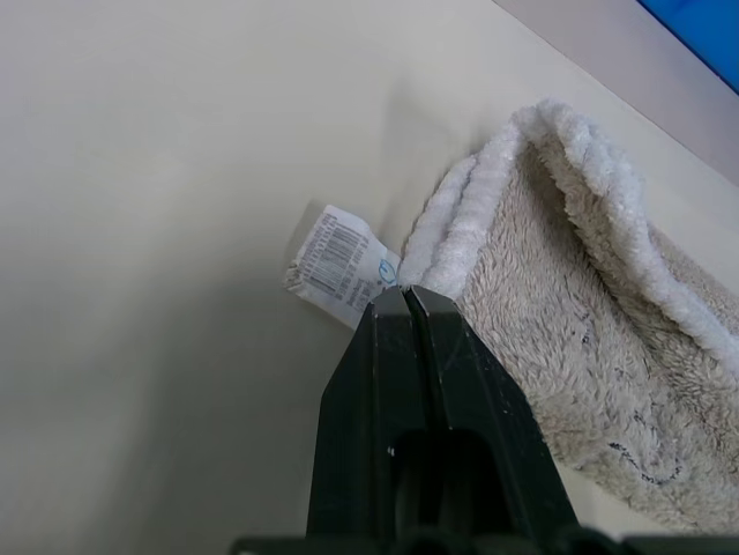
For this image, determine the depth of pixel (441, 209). I'd estimate 0.120 meters.
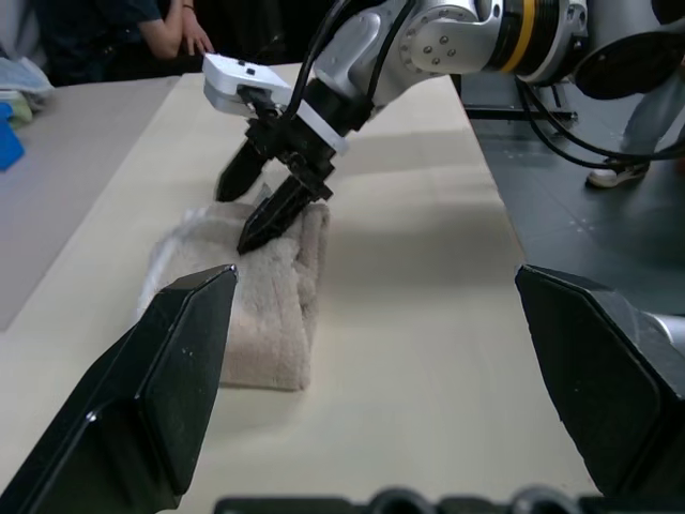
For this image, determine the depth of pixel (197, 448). I'd estimate 0.075 meters.
